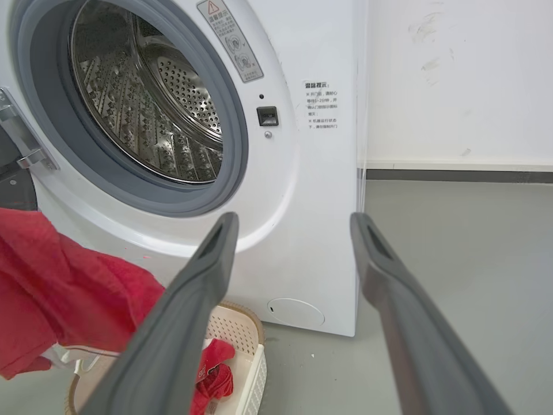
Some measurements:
For this image, is the camera closer to the surface at 493,151 or not, when compared with the basket located at 214,369? Return a boolean.
False
the depth at the surface at 40,190? Use centimeters. Tell me briefly.
51.6 cm.
Please compare the surface at 345,326 and the surface at 220,270 and say which is nearer to the camera. Tell me briefly.
The surface at 220,270 sits closer.
Could you estimate how far the surface at 411,357 is from the camera? Use centimeters. Tell me briefly.
Close to 6.2 cm.
Please tell me the depth of the surface at 272,246 as seen from the camera. Use centimeters. Tell me briefly.
Approximately 43.4 cm.
